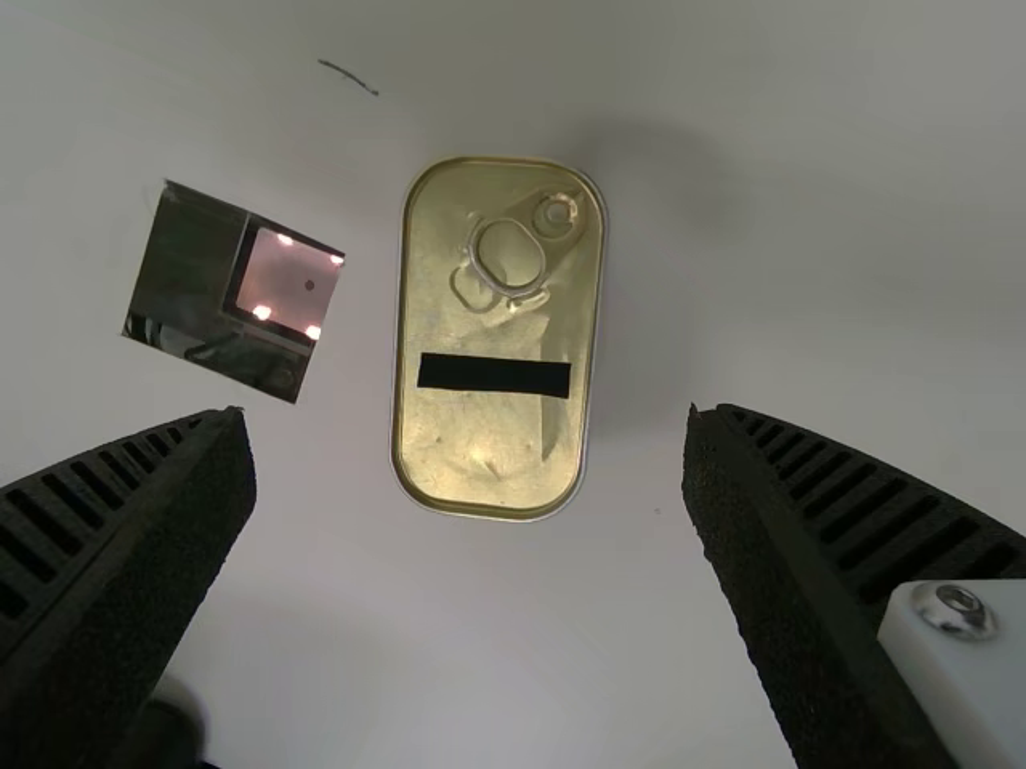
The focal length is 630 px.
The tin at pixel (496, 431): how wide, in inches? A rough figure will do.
2 inches
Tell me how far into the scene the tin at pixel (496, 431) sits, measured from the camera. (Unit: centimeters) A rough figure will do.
18 centimeters
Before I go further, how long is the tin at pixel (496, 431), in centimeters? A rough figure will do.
10 centimeters
